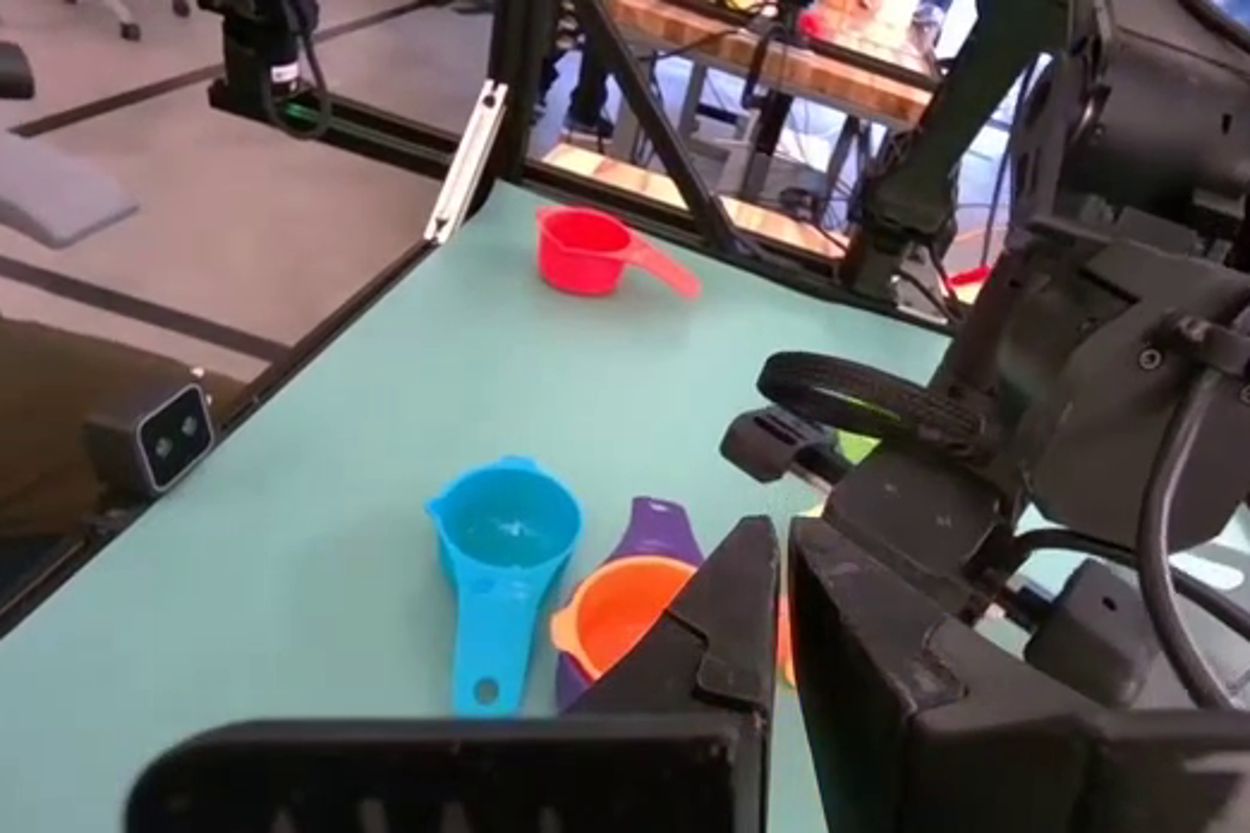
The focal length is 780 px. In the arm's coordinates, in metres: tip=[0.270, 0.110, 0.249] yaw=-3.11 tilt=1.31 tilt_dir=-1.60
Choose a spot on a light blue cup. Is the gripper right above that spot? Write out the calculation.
Light blue cup: at (506, 515)
Going straight down, the gripper lands: below the image
Offset right in the image ≈ -0.077 m
Offset up in the image ≈ 0.237 m
Image right, in the arm's axes = (cos(yaw), sin(yaw)) = (cos(-3.11), sin(-3.11)) = (-1.000, -0.032)
Image up, in the arm's axes = (-sin(yaw), cos(yaw)) = (0.032, -1.000)
Move = offset right × image right + offset up × image up = -0.077 × (-1.000, -0.032) + 0.237 × (0.032, -1.000) = (0.085, -0.235) m
Goal = tip + move = (0.270, 0.110) + (0.085, -0.235) = (0.355, -0.125) m
Length of the move = √(0.085² + (-0.235)²) = 0.250 m
Lined up (within 0.02 m)? 0.250 ≥ 0.02, so no
